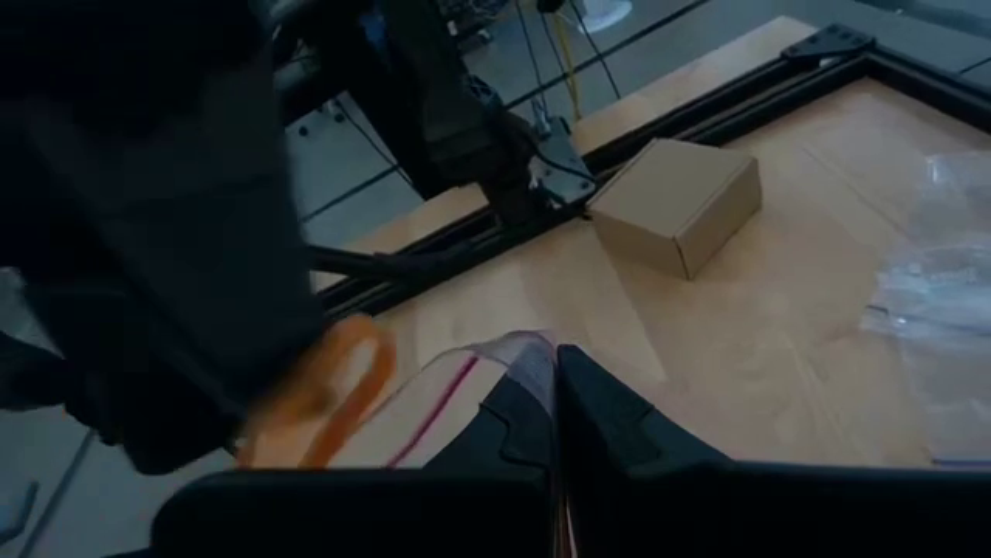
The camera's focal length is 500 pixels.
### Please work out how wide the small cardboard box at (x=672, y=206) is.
4.8in

